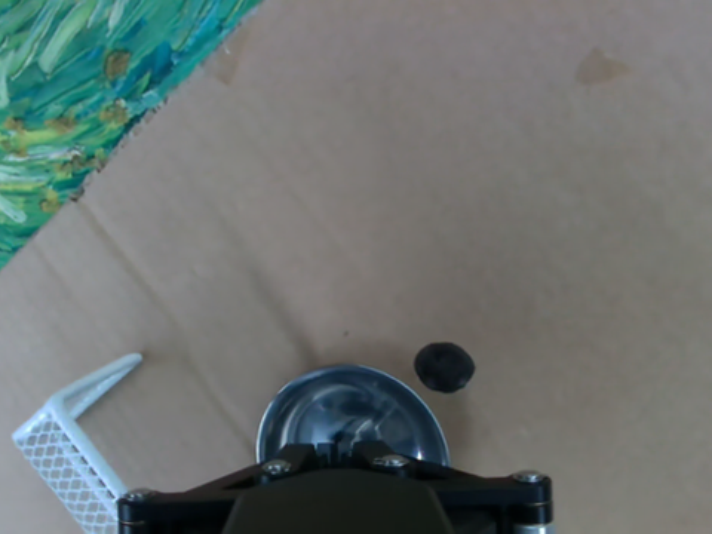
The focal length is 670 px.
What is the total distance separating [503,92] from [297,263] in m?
0.103

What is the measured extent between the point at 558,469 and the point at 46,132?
259 millimetres

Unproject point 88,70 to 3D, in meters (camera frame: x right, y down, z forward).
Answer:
(-0.116, -0.085, 0.289)

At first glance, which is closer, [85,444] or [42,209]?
[85,444]

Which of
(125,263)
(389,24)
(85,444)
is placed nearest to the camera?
(85,444)

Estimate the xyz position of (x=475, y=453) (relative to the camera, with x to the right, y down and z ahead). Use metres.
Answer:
(0.048, 0.074, 0.268)

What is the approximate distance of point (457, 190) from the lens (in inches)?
10.07

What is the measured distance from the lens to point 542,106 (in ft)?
0.806

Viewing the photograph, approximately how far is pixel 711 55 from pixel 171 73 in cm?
20.4

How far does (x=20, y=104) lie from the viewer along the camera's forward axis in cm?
29.9

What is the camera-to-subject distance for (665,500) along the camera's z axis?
0.255 metres

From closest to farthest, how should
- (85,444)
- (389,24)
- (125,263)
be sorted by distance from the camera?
(85,444), (389,24), (125,263)

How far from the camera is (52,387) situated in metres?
0.306

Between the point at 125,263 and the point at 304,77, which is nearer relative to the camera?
the point at 304,77

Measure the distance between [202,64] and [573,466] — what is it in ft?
0.712

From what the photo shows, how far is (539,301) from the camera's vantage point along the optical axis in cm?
25.5

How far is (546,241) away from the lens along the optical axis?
25.1cm

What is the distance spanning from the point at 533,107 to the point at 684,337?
0.099 meters

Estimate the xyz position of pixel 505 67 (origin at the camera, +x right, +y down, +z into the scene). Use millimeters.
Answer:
(54, -73, 247)

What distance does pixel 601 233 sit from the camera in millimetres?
247

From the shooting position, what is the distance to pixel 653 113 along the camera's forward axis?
0.781 ft

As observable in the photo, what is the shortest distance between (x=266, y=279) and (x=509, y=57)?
0.127m

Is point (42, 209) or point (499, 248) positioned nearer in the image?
point (499, 248)
